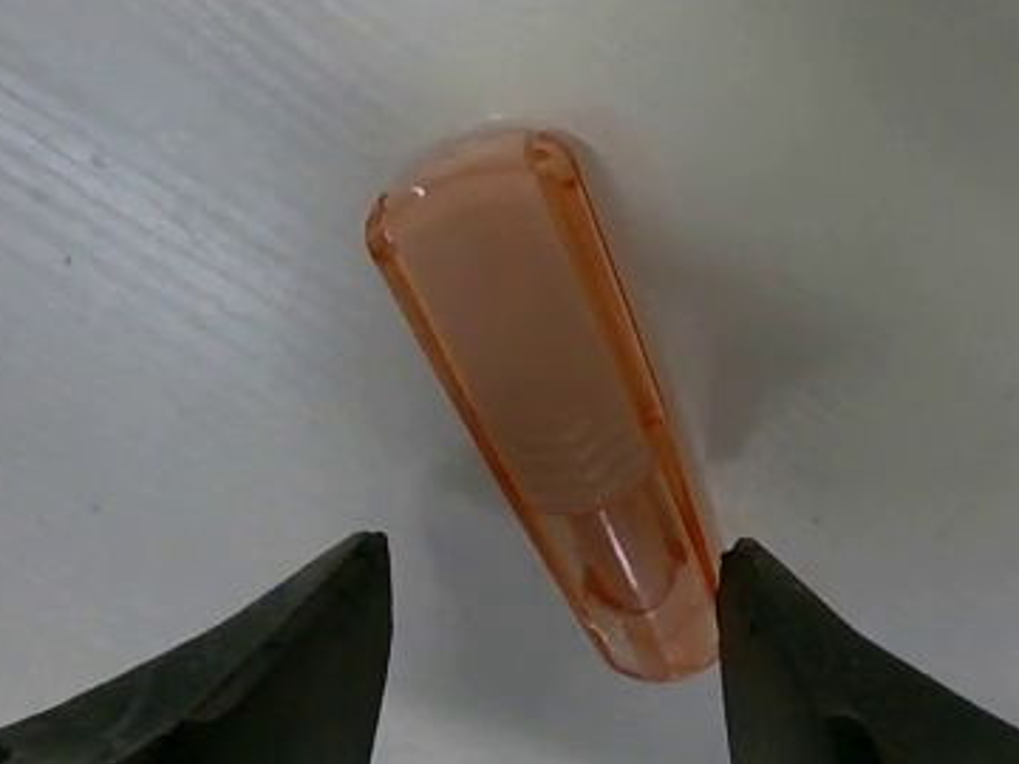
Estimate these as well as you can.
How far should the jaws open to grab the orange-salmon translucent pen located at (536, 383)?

about 2.5 centimetres

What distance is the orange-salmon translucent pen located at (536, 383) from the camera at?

about 14.1 centimetres

